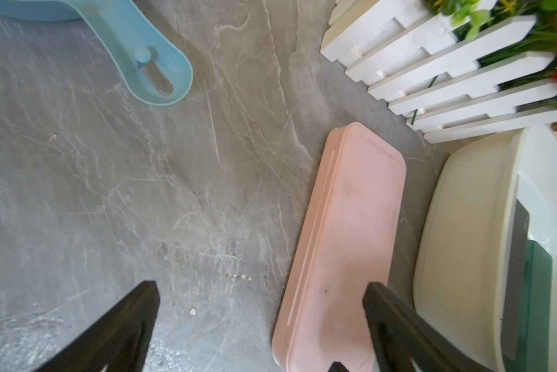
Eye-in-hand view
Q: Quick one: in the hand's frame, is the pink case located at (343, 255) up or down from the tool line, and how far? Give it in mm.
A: The gripper's vertical error to the pink case located at (343, 255), expressed in its own frame, is 52 millimetres down.
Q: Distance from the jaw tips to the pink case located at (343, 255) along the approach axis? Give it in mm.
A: Close to 69 millimetres.
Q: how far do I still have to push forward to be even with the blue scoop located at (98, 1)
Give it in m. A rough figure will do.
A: Roughly 0.11 metres ahead of the tips.
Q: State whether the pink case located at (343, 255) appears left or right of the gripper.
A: Right, as far as I can tell.
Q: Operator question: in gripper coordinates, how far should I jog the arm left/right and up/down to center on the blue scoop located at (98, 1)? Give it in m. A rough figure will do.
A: You'd move 0.10 metres to the left and 0.11 metres up.
